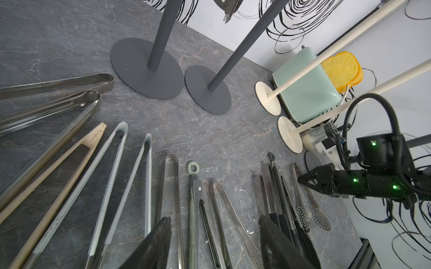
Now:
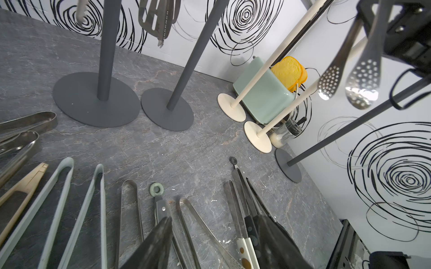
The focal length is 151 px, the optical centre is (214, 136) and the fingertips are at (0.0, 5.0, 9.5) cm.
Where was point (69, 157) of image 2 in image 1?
[124, 122]
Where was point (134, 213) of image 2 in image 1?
[172, 185]
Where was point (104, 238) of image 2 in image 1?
[150, 204]
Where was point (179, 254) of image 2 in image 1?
[209, 233]
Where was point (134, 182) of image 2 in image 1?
[176, 157]
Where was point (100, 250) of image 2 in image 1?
[144, 213]
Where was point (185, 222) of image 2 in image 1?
[216, 204]
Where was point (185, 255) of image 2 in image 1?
[214, 235]
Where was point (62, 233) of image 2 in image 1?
[114, 190]
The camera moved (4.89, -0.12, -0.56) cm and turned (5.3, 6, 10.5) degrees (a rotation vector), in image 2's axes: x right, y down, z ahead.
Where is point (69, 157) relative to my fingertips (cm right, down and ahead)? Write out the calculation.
Match in image 1: (124, 122)
Lens distortion: small
Corrected for the turn = (124, 122) rotated by (-5.3, -6, -10.5) degrees = (101, 155)
Disparity in x = 101 - 69 = 32 px
Pixels from centre = 101 - 214 = -113 px
Depth = (focal length * move right - pixels from centre * move ahead) / disparity = (151 * 4.89 - (-113) * (-0.56)) / 32 = (738.39 - 63.28) / 32 = 675.11 / 32 = 21.1 cm
Right of the camera = (x - centre x) * depth / focal length = (69 - 214) * 21.1 / 151 = -20.3 cm
Down from the camera = (y - centre y) * depth / focal length = (157 - 136) * 21.1 / 151 = 2.9 cm
From the fingertips = (right, down, depth) - fingertips = (-20.3, 2.9, 21.1) - (0.0, 5.0, 9.5) = (-20.3, -2.1, 11.6) cm
Would the fingertips close on that exact spot? no
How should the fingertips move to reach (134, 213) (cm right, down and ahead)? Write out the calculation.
Match in image 1: (172, 185)
Lens distortion: small
Corrected for the turn = (172, 185) rotated by (-5.3, -6, -10.5) degrees = (164, 212)
Disparity in x = 164 - 134 = 30 px
Pixels from centre = 164 - 214 = -50 px
Depth = (focal length * move right - pixels from centre * move ahead) / disparity = (151 * 4.89 - (-50) * (-0.56)) / 30 = (738.39 - 28) / 30 = 710.39 / 30 = 23.7 cm
Right of the camera ≈ -12.6 cm
Down from the camera ≈ 11.4 cm
From the fingertips = (right, down, depth) - fingertips = (-12.6, 11.4, 23.7) - (0.0, 5.0, 9.5) = (-12.6, 6.4, 14.2) cm
Would the fingertips close on that exact spot? no
